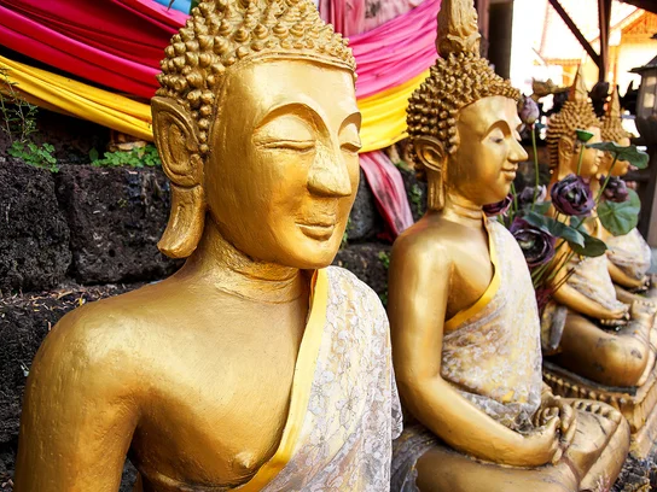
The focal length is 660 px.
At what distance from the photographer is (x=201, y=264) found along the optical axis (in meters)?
1.28

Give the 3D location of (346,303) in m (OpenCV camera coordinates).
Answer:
(0.04, 0.12, 1.42)

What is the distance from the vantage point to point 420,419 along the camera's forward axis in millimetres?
1923

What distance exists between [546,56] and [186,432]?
11.9 m

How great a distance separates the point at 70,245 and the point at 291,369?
1.10m

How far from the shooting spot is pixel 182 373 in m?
1.12

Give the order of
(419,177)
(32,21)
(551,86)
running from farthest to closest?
(551,86)
(419,177)
(32,21)

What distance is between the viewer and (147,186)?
86.4 inches

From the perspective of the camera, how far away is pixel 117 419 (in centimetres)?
108

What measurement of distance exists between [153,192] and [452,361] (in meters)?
1.13

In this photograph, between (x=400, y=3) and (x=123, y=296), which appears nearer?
(x=123, y=296)

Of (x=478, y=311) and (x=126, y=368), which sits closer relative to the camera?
(x=126, y=368)

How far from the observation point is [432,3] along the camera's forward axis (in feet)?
11.6

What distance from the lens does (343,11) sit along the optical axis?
3.04 m

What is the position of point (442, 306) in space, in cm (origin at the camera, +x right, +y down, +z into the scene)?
(34, 18, 194)

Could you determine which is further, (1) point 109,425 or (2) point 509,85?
(2) point 509,85

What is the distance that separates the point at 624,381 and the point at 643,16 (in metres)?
9.76

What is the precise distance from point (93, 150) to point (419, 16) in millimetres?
1981

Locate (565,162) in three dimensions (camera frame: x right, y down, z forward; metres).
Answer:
(1.25, -0.44, 3.46)

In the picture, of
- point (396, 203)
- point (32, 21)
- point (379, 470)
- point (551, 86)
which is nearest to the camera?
point (379, 470)

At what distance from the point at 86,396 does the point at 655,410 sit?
2.91 m

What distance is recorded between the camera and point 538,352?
7.05 feet

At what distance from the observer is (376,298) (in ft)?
5.06
